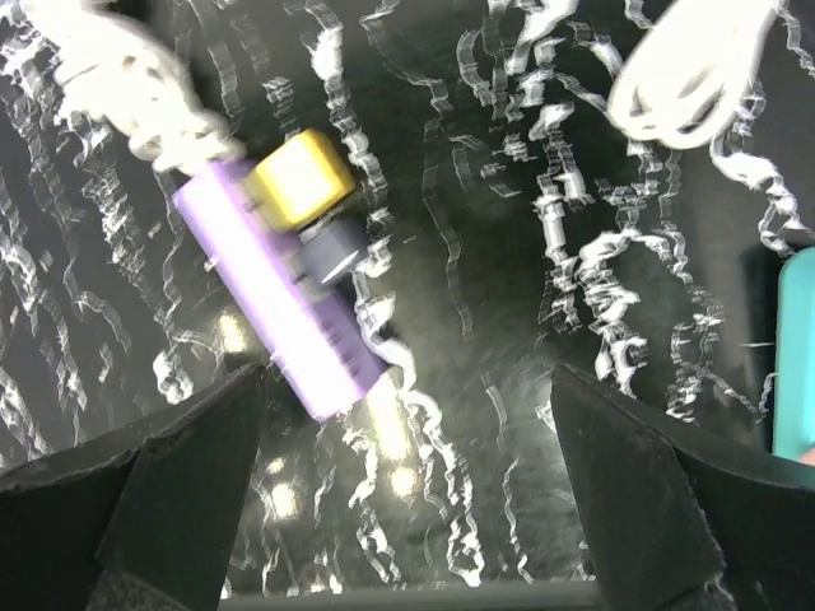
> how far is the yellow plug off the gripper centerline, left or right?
Left by 2.3 inches.
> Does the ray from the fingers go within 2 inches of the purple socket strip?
No.
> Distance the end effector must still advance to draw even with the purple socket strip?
About 3.7 inches.
